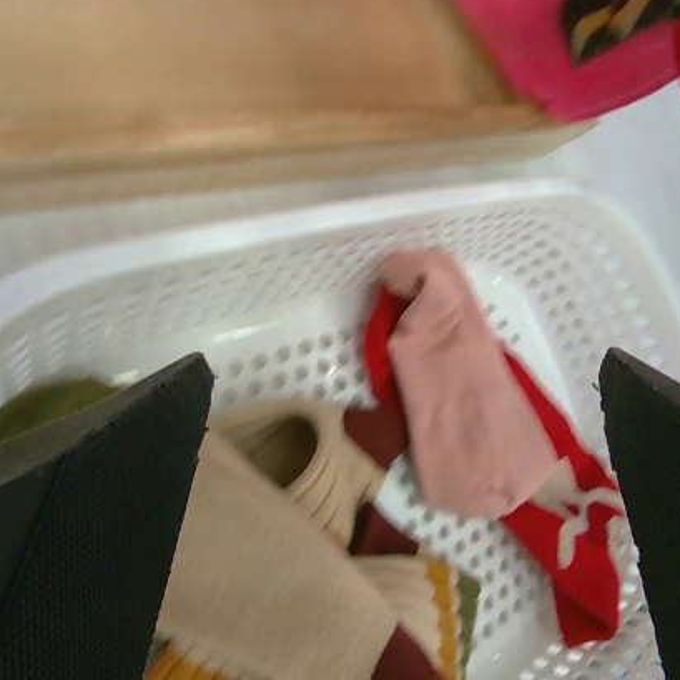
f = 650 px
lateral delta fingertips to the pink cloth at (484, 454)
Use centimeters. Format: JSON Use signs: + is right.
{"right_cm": 3.9}
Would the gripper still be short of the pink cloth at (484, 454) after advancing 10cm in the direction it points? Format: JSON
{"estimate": false}
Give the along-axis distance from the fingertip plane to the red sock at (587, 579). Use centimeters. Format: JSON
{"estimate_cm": 1.1}
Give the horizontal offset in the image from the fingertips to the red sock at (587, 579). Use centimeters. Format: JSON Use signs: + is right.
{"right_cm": 9.2}
